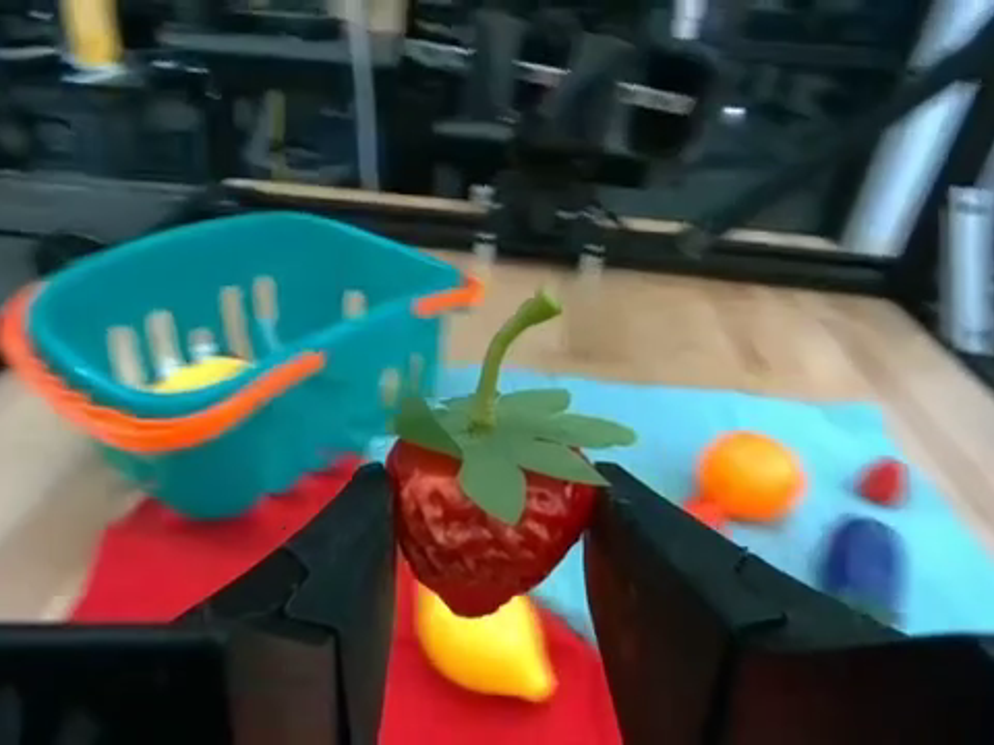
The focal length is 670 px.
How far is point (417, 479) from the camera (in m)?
0.095
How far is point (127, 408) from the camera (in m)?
0.275
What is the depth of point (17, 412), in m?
0.412
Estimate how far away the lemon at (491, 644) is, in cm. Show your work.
Physical span ≈ 4.9 cm
Endpoints: (419, 638), (545, 650)
Span in pixels = √((545 - 419)² + (650 - 638)²) = 127 px
Distance from the camera = focal length · physical span / span in pixels = 670 · 4.9 / 127 = 25.9 cm
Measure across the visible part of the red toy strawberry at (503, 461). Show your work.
Physical span ≈ 2.9 cm
Endpoints: (454, 400), (569, 544)
Span in pixels = √((569 - 454)² + (544 - 400)²) = 184 px
